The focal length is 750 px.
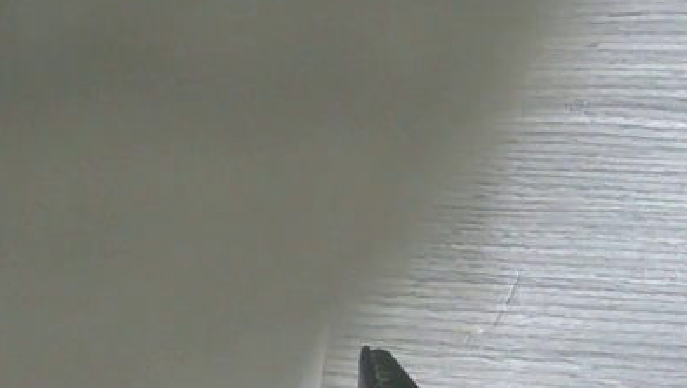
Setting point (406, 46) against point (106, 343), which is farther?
point (106, 343)

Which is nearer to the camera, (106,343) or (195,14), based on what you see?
(195,14)

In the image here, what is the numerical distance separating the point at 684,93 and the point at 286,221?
10.1 centimetres

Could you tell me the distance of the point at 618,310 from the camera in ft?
0.633

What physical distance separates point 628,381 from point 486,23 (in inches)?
3.93

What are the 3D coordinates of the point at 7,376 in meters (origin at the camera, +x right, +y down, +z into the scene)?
(-0.100, 0.054, 0.217)

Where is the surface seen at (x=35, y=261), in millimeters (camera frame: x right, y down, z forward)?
(-86, 19, 208)

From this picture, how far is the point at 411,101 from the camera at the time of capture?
188mm

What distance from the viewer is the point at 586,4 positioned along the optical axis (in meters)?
0.179

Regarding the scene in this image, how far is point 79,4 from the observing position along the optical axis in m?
0.192

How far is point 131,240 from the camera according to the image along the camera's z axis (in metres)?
0.203

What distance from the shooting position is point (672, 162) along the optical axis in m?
0.184

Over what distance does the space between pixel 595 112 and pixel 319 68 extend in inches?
2.66

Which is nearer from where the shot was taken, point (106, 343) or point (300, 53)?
point (300, 53)

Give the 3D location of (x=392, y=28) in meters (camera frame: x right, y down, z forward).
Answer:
(0.012, -0.039, 0.185)

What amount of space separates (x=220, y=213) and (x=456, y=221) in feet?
0.203

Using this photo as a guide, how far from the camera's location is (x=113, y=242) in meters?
0.204

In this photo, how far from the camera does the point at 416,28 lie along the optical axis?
0.185 meters

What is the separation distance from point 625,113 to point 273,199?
89 millimetres

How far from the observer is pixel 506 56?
0.602 ft

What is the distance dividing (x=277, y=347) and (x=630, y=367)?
0.310ft
